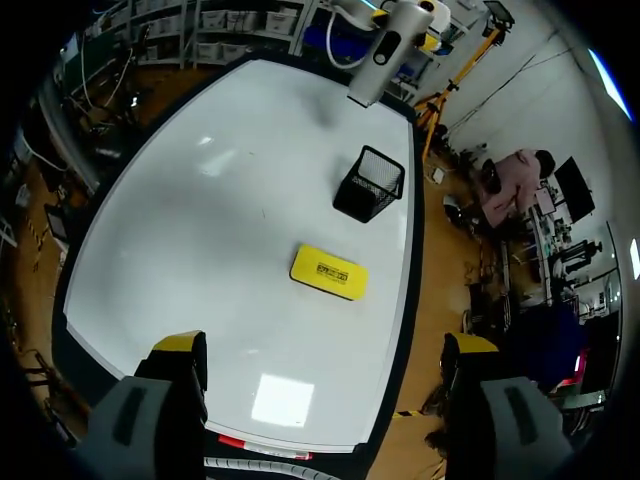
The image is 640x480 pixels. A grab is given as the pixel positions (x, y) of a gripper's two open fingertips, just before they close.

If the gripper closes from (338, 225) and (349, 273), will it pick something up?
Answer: No

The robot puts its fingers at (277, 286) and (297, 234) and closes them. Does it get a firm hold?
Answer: No

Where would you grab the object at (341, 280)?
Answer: [[320, 298], [335, 254]]

